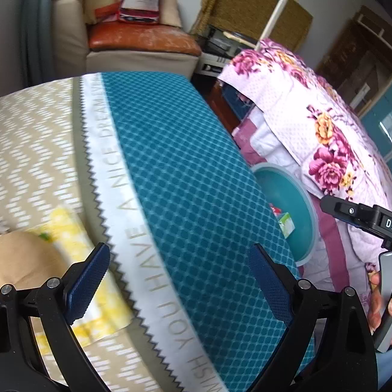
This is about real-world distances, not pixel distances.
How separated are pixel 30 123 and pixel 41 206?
0.508 feet

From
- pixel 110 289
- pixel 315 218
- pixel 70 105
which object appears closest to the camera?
pixel 110 289

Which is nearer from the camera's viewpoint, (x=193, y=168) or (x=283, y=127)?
(x=193, y=168)

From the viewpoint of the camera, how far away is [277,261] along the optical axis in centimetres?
23.0

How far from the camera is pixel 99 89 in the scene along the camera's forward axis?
26.4 cm

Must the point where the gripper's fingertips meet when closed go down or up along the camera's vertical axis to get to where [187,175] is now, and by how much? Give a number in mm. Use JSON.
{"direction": "up", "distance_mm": 62}

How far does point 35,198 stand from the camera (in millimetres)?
152

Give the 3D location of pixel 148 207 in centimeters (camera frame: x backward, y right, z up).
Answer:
(-20.0, -5.2, -1.3)

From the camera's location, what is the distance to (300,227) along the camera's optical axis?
0.427m

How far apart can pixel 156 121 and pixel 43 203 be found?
20.0 cm

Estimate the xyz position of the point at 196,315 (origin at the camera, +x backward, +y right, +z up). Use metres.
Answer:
(-0.163, 0.003, -0.124)

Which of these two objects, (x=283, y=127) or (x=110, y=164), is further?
(x=283, y=127)

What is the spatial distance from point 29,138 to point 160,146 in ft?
0.658

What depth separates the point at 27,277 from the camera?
9.0 centimetres

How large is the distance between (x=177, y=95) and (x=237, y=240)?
283 millimetres

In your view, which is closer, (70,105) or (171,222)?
(171,222)

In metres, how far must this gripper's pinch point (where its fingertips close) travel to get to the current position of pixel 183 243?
0.069

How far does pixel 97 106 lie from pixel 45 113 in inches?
3.67

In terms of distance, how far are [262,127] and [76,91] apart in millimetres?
533

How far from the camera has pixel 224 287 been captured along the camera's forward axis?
0.621 feet

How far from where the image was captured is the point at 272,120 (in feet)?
1.704

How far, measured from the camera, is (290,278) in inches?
2.96

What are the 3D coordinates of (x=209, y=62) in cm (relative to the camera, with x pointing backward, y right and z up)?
(-117.3, 13.7, 104.3)

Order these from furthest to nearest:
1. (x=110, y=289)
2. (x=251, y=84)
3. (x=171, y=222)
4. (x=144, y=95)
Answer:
1. (x=251, y=84)
2. (x=144, y=95)
3. (x=171, y=222)
4. (x=110, y=289)

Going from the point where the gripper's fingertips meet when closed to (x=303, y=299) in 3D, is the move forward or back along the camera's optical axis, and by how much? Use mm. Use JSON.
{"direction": "back", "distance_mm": 70}

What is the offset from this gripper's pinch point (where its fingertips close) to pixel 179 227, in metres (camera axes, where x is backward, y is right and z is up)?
(-0.074, -0.005, 0.000)

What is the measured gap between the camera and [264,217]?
0.837 ft
